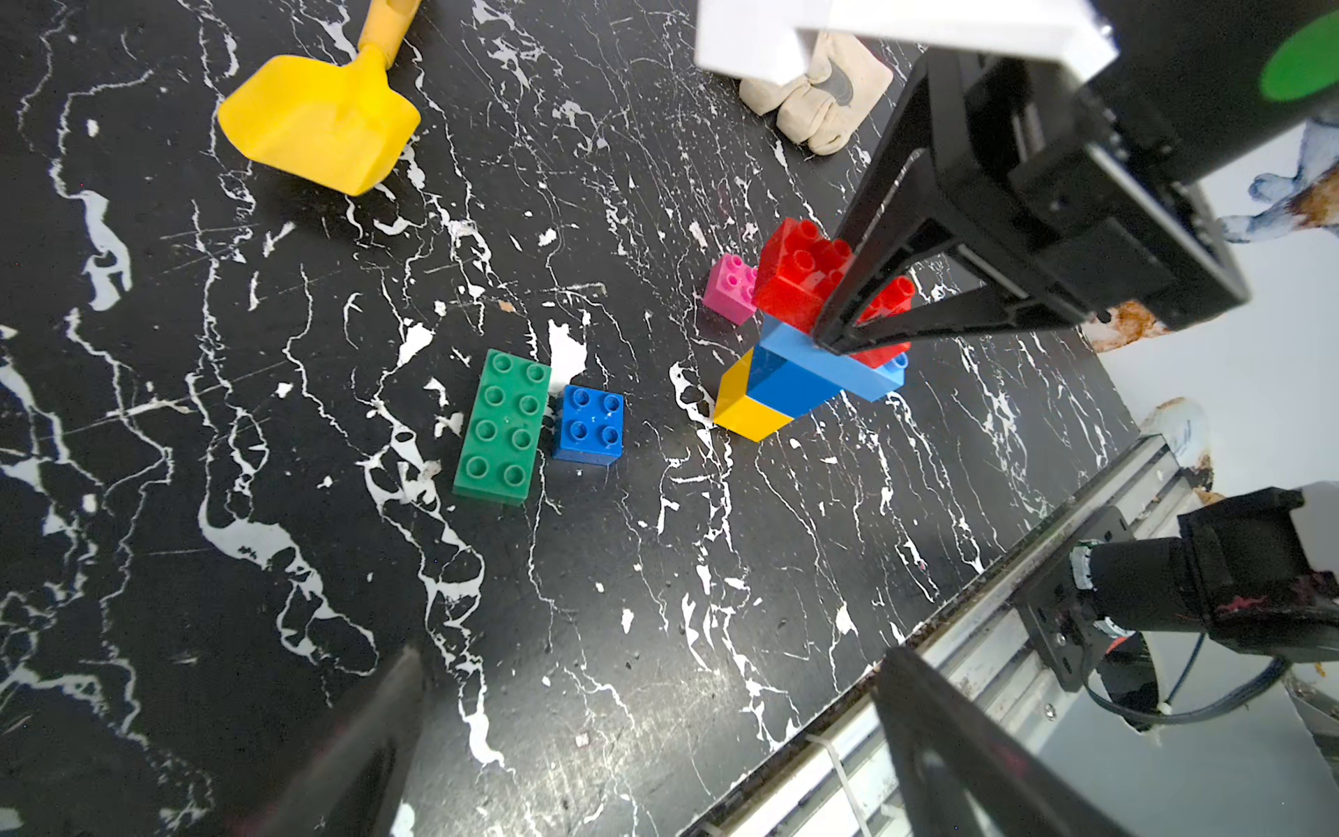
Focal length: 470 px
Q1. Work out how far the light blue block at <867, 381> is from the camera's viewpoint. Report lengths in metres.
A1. From where the picture was taken, the light blue block at <867, 381> is about 0.206 metres away.

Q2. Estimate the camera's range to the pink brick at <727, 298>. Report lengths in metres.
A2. The estimated depth of the pink brick at <727, 298> from the camera is 0.301 metres.

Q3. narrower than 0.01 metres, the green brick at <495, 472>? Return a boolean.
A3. False

